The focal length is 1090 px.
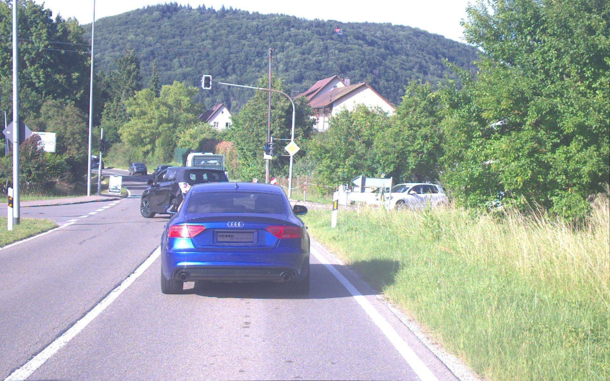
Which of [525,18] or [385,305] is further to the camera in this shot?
[525,18]

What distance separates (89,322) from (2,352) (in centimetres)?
180

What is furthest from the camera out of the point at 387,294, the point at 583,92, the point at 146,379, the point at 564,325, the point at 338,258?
the point at 583,92

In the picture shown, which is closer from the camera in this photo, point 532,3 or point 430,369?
point 430,369

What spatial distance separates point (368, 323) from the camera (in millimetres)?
11089

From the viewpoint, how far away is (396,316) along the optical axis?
11632mm

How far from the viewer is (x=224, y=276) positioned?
12.2m

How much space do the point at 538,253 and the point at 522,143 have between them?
5.36m

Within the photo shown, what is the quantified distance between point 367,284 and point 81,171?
61.1 m

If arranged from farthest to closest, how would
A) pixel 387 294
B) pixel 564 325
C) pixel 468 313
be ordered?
1. pixel 387 294
2. pixel 468 313
3. pixel 564 325

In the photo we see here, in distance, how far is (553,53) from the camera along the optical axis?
22.9 m

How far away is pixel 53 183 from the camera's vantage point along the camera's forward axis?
5500 cm

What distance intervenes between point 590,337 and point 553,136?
13.7m

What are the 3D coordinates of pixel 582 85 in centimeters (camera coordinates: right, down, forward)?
(575, -207, 2241)

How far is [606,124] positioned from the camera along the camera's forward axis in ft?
70.1

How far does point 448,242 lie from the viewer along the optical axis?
19.7m

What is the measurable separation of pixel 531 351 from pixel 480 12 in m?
16.0

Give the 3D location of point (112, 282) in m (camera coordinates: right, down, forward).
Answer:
(-2.57, 1.28, 14.71)

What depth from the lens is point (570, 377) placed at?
7.62 m

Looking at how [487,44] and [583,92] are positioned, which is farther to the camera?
[487,44]

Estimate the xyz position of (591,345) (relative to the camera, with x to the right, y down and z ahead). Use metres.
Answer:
(2.36, 1.29, 8.90)

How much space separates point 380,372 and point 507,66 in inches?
699

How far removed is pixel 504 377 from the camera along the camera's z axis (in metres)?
8.02
